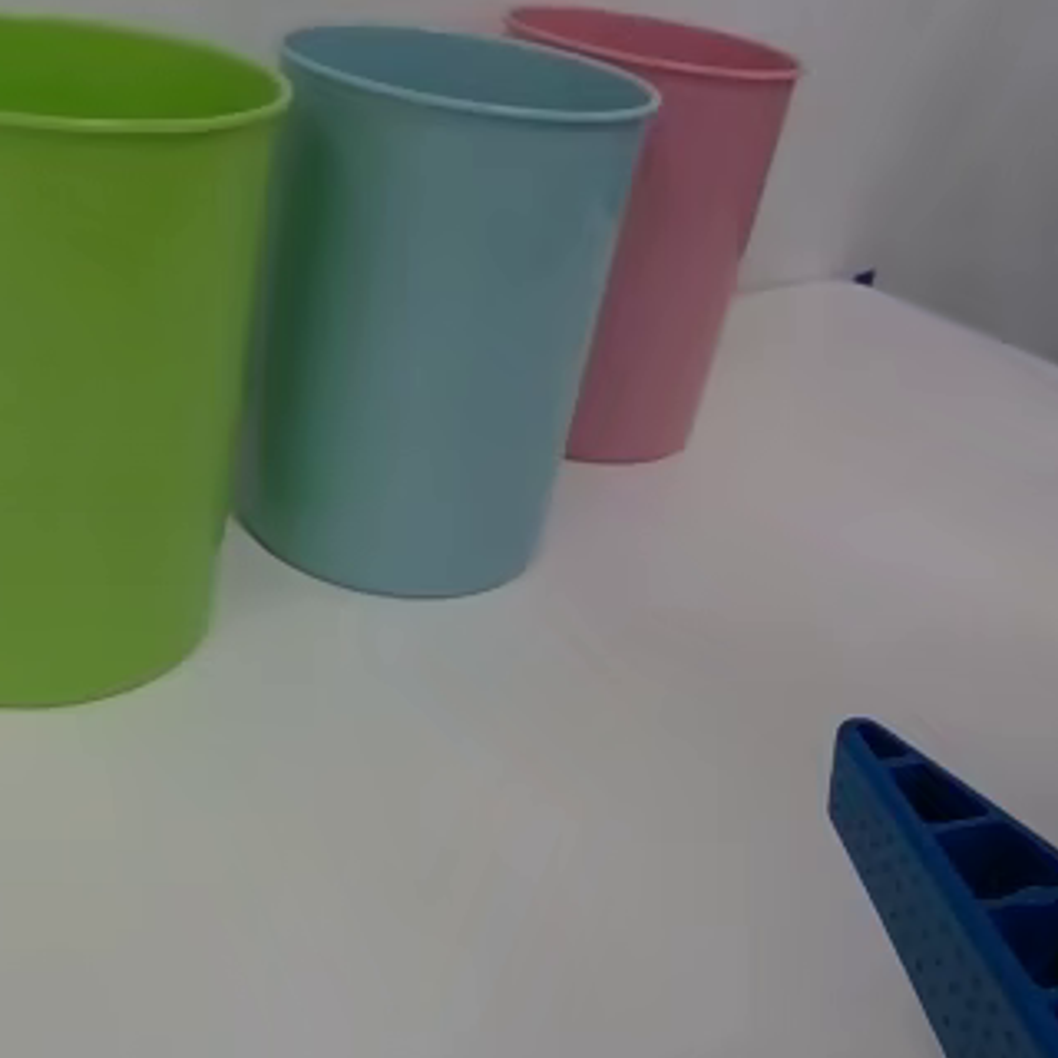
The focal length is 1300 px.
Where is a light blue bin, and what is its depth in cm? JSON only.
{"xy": [441, 312], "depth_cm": 49.7}
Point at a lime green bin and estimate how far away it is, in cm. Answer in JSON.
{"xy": [34, 365], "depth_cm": 40.1}
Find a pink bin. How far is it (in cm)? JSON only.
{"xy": [662, 233], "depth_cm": 62.4}
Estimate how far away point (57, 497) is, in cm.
42.4
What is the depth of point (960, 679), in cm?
54.3
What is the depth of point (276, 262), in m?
0.53
